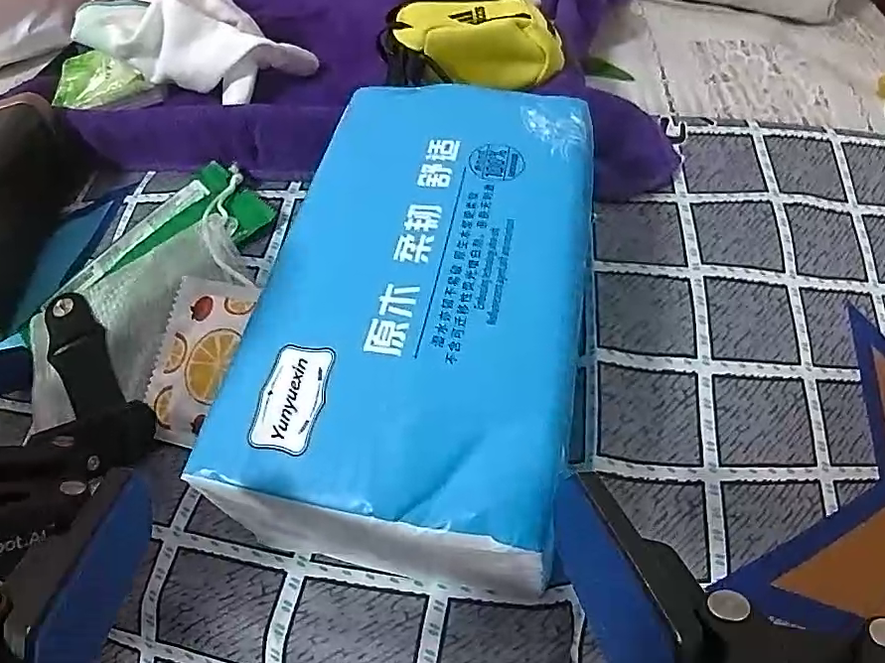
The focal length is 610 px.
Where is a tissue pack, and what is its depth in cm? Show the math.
Position in the image: (421, 315)
Edge pixels: (259, 300), (578, 356)
Apparent size = √((578 - 259)² + (356 - 300)²) = 324 px
Actual size ≈ 8.5 cm
Distance = focal length × actual size / apparent size = 610 × 8.5 / 324 = 16.0 cm
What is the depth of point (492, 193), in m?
0.167
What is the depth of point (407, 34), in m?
0.227
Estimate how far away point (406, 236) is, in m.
0.164
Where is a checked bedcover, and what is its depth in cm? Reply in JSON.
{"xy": [789, 254], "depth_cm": 19.5}
